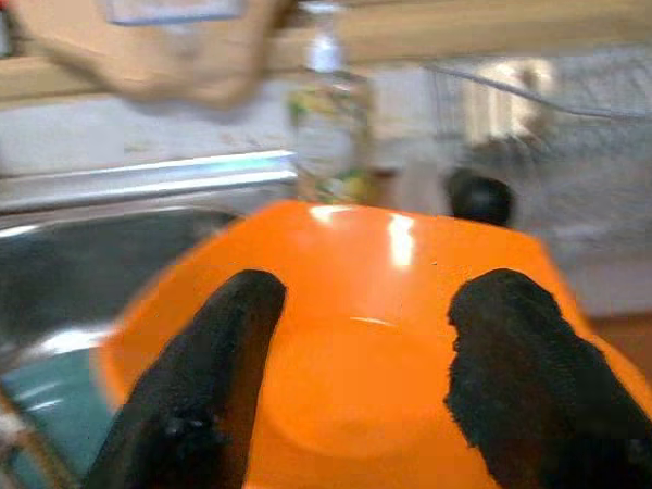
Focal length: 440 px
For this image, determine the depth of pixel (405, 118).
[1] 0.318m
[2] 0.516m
[2] 0.516m
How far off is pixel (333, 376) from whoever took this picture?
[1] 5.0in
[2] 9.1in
[2] 9.1in
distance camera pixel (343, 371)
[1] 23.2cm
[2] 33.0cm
[1] 23.2cm
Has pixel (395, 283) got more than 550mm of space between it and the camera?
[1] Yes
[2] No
[2] No
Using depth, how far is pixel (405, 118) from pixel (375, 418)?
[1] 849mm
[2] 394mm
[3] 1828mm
[2] 394mm
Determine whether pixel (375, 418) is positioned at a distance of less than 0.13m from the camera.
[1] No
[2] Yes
[1] No
